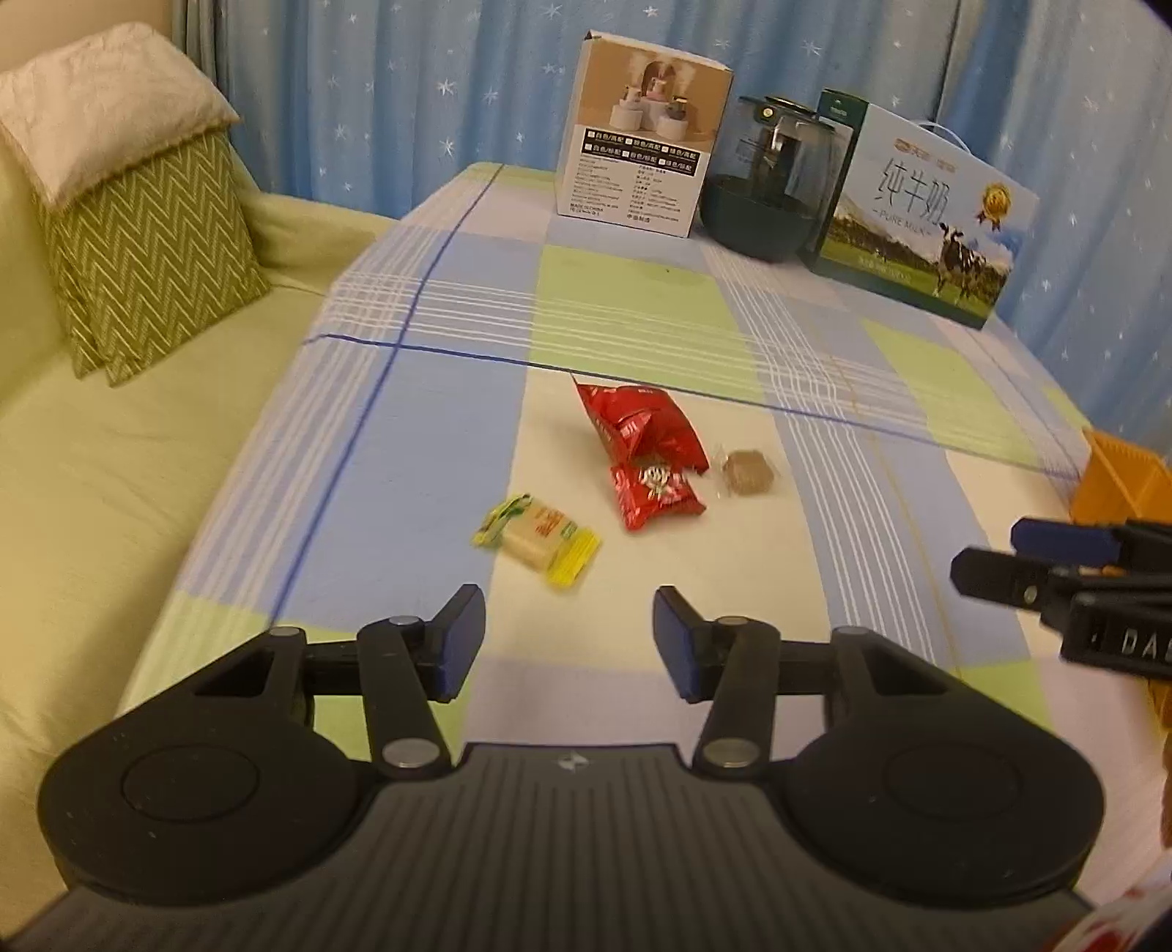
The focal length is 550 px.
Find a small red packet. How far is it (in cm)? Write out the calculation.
Location: (649, 487)
Edges: (618, 499), (686, 481)
Span in pixels = √((686 - 618)² + (499 - 481)²) = 70 px
Actual span ≈ 3.2 cm
Depth = focal length · actual span / span in pixels = 550 · 3.2 / 70 = 25.1 cm
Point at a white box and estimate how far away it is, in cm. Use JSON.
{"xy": [644, 104], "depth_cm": 41.5}
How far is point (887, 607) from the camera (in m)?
0.226
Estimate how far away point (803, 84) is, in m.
0.632
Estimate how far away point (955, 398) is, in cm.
39.0
